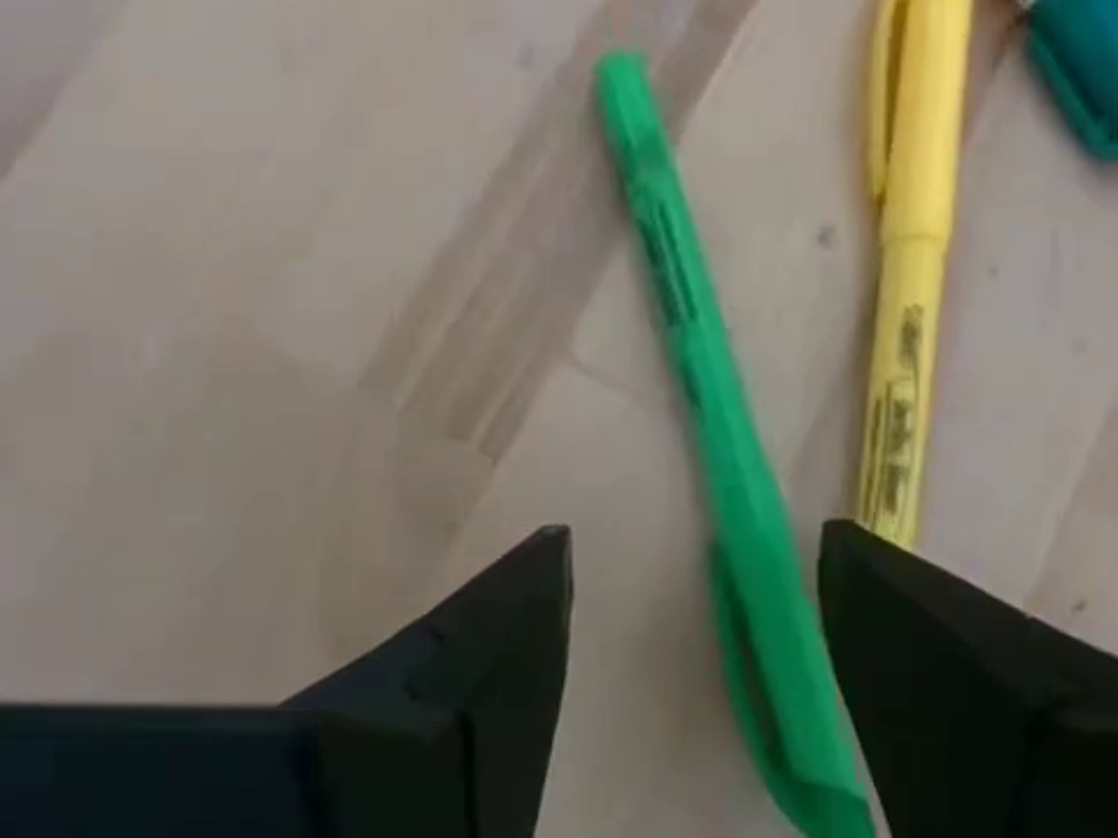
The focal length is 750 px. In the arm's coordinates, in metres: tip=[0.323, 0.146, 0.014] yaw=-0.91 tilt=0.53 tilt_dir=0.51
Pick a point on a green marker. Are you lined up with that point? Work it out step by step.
Green marker: pixel (711, 455)
Spot straight below the gripper: (667, 549)
Gap right in the picture ≈ 0.006 m
Gap up in the picture ≈ 0.016 m
Picture right, in the arm's axes = (cos(yaw), sin(yaw)) = (cos(-0.91), sin(-0.91)) = (0.614, -0.790)
Picture up, in the arm's axes = (-sin(yaw), cos(yaw)) = (0.790, 0.614)
Move = gap right × picture right + gap up × picture up = 0.006 × (0.614, -0.790) + 0.016 × (0.790, 0.614) = (0.016, 0.005) m
Target = tip + move = (0.323, 0.146) + (0.016, 0.005) = (0.339, 0.151) m
Length of the move = √(0.016² + 0.005²) = 0.017 m
Lined up (within 0.02 m)? 0.017 < 0.02, so yes
